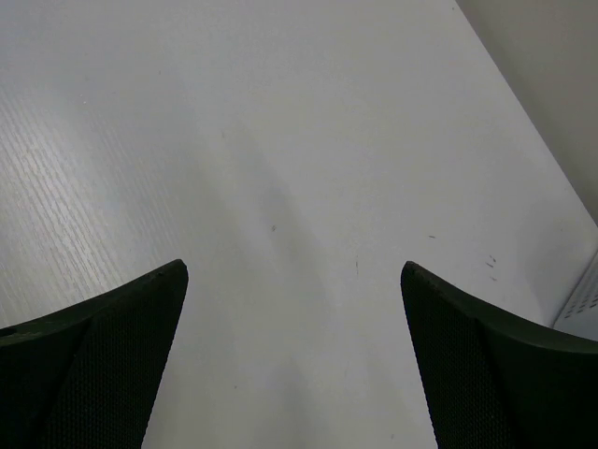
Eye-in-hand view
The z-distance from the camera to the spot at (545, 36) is 529 mm.
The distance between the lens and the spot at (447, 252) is 331 mm.
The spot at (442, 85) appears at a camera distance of 435 mm.
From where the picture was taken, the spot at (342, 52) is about 357 mm away.
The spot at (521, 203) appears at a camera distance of 432 mm.
